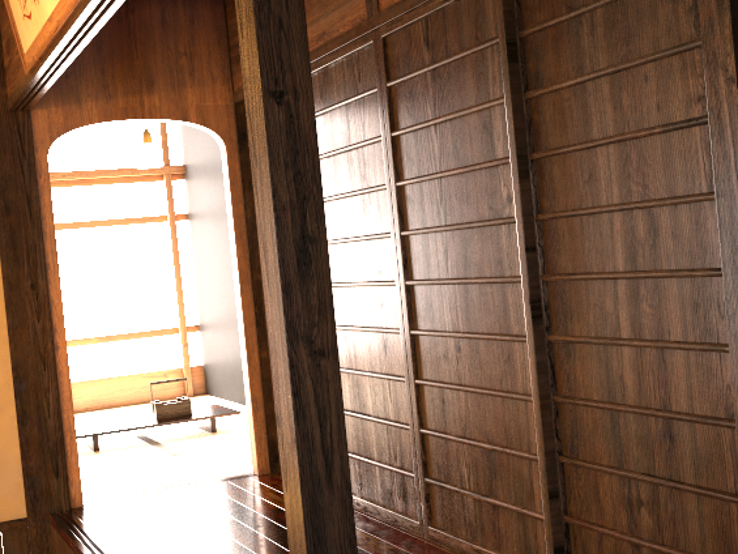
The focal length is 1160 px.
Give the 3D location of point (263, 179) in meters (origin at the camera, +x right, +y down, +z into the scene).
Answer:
(-0.20, -0.19, 2.25)

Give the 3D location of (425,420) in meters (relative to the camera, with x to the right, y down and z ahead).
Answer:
(0.22, 0.55, 4.47)

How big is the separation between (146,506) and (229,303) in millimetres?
3878

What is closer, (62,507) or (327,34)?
(327,34)

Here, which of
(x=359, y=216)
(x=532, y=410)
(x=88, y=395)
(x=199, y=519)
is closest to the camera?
(x=532, y=410)

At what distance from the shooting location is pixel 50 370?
229 inches

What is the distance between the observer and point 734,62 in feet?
8.73

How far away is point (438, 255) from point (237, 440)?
3690 millimetres

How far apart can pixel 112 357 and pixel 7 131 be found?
29.0 ft

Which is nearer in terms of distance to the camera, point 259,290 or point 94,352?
point 259,290

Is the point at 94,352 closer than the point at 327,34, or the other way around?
the point at 327,34

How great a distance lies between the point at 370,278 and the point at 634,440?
1768 millimetres

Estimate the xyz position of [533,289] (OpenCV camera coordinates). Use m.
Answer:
(0.52, 0.04, 3.64)

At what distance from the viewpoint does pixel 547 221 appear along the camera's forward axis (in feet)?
11.8

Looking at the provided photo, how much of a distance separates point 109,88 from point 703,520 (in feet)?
13.2

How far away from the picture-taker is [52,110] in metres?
5.86

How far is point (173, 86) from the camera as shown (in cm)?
610

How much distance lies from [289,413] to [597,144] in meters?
1.47

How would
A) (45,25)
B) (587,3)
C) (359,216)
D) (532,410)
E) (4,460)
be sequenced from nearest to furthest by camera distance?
1. (587,3)
2. (532,410)
3. (45,25)
4. (359,216)
5. (4,460)

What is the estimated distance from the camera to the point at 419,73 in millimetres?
4194

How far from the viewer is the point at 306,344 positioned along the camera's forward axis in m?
2.24

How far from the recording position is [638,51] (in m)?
3.11

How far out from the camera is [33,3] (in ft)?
14.5
